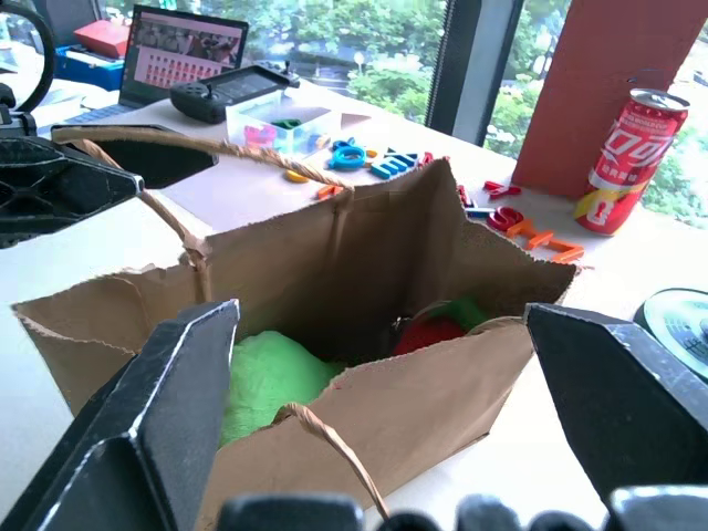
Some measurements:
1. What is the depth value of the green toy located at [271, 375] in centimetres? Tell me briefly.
Maybe 22.4cm.
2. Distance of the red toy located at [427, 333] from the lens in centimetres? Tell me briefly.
25.5cm from the camera.
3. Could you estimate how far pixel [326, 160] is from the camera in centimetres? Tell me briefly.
Maybe 60.8cm.
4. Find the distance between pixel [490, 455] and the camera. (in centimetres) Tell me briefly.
About 26.1cm from the camera.
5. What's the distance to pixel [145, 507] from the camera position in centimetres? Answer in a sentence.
The depth is 6.1cm.
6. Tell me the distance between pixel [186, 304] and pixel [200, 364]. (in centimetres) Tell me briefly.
Best guess: 13.7cm.
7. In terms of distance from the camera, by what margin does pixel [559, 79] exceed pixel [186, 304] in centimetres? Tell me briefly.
27.8cm, approximately.
